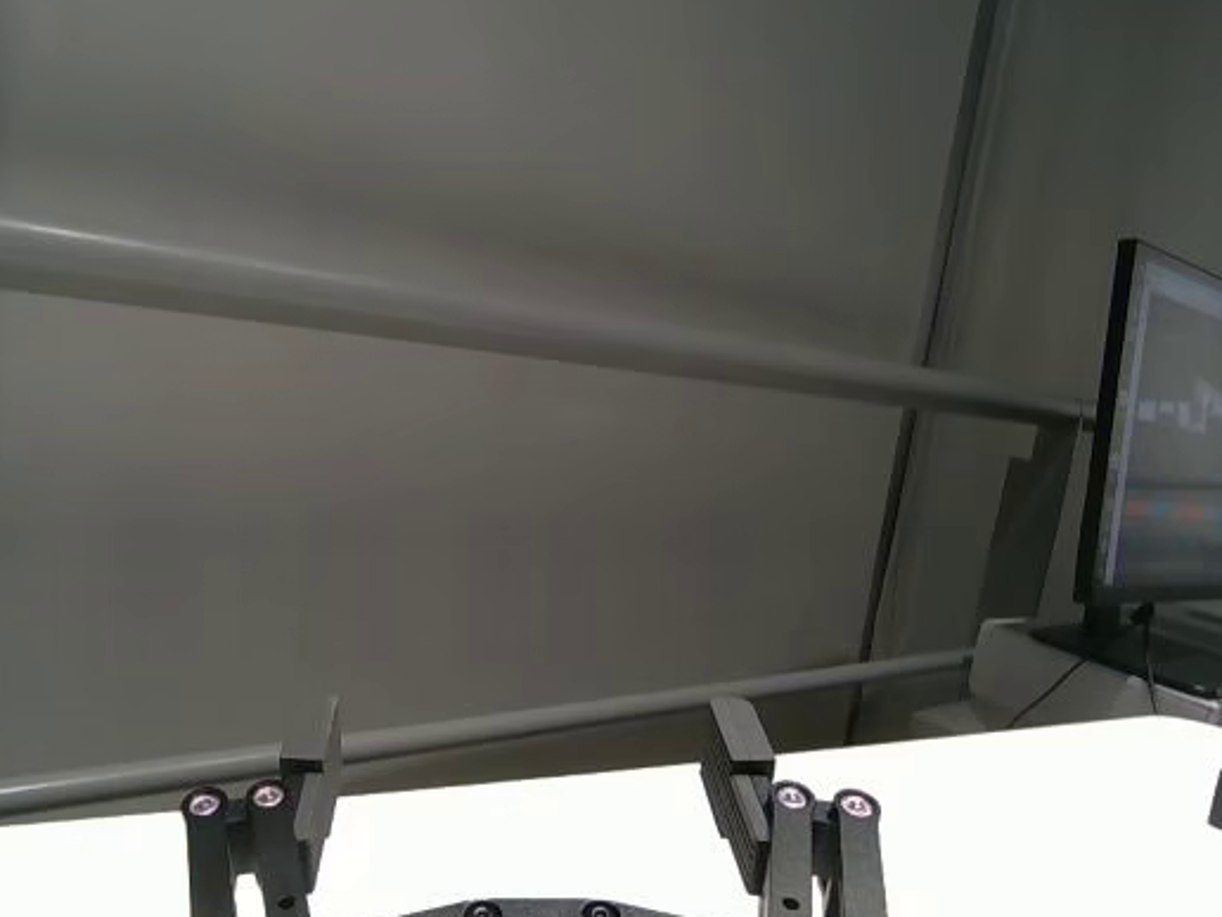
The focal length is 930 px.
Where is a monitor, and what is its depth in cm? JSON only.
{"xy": [1163, 475], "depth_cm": 98.2}
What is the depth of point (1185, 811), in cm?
53.1
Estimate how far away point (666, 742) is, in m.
1.207
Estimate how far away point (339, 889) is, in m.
0.349
